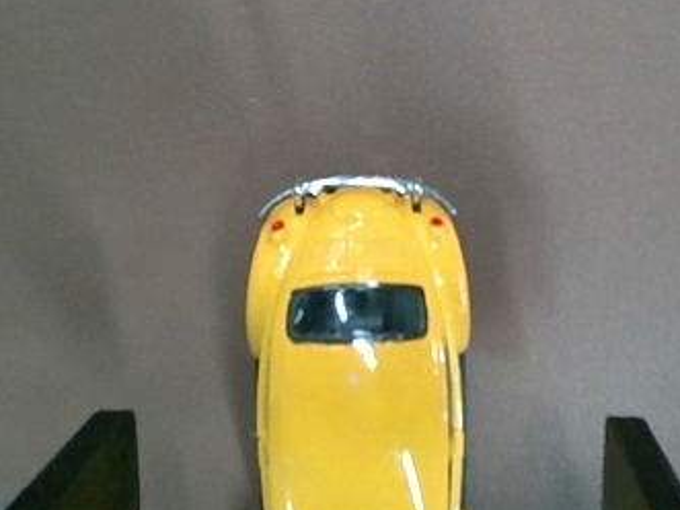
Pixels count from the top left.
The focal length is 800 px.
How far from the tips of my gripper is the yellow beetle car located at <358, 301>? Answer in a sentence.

From the end effector fingertips to the yellow beetle car located at <358, 301> it is 0.037 metres.

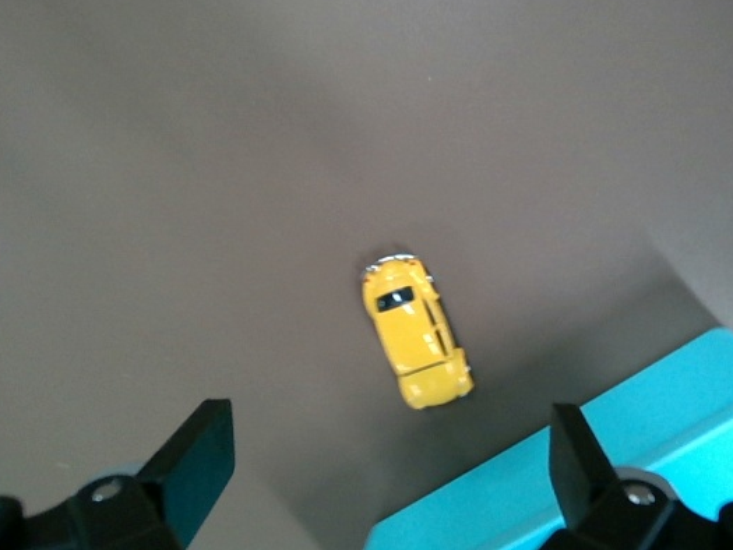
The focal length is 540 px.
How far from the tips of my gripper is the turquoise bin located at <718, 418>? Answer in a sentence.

From the end effector fingertips to the turquoise bin located at <718, 418> it is 0.204 metres.

